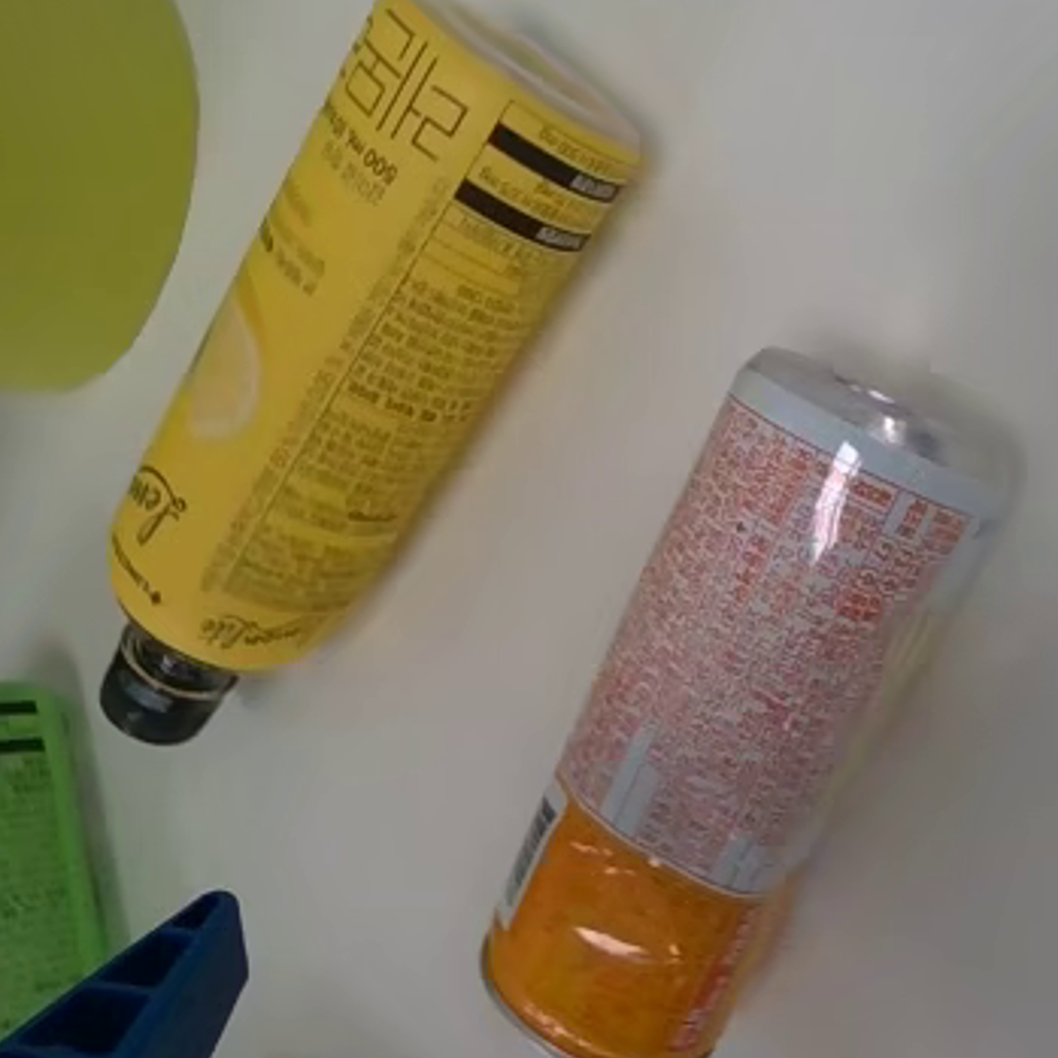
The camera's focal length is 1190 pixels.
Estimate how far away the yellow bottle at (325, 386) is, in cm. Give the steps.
Actual size ≈ 6.4 cm
Opposite edges: (210, 326), (461, 456)
Apparent size = √((461 − 210)² + (456 − 326)²) = 283 px
Distance = focal length × actual size / apparent size = 1190 × 6.4 / 283 = 26.9 cm
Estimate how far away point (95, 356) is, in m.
0.407
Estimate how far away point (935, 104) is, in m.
0.238
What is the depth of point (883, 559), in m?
0.192
